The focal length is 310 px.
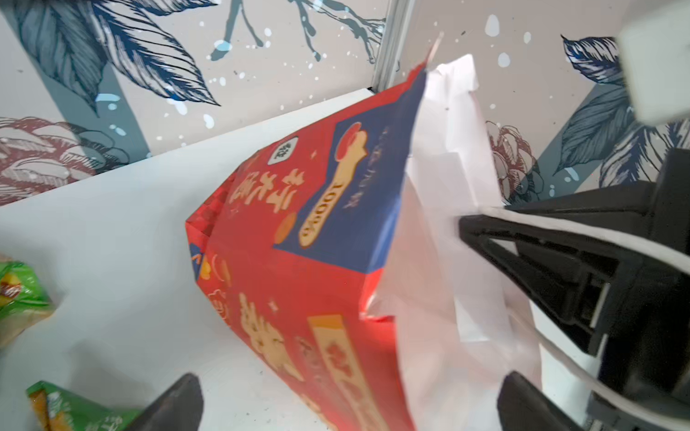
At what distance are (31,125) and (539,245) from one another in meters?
0.62

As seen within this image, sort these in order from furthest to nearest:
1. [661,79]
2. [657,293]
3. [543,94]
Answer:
[543,94] > [657,293] > [661,79]

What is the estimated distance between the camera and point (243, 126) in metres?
0.66

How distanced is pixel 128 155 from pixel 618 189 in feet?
2.14

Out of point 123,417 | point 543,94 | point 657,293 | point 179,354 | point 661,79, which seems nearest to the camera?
point 661,79

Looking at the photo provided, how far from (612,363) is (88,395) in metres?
0.46

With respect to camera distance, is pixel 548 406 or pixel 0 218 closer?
pixel 548 406

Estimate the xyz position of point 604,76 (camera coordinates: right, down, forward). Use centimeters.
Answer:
(39.9, -20.0, 46.6)

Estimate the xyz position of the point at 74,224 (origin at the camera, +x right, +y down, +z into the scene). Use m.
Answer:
(-0.394, 0.012, 0.458)

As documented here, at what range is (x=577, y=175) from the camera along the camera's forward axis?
21.90 inches

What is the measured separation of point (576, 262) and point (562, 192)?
0.56 metres

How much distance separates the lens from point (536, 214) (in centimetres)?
14.4

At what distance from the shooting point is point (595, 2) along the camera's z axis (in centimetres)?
44.0

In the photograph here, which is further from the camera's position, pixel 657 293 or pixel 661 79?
pixel 657 293

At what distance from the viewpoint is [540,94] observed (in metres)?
0.55

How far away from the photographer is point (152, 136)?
552 millimetres

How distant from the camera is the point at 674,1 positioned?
0.07 meters

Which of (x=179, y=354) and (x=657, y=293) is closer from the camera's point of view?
(x=657, y=293)

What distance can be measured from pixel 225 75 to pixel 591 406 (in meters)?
0.63

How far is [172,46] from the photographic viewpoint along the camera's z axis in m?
0.49

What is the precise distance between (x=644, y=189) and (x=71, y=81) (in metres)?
0.62

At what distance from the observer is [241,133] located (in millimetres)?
630

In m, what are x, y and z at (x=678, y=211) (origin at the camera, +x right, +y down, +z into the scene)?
(0.122, -0.001, 0.111)
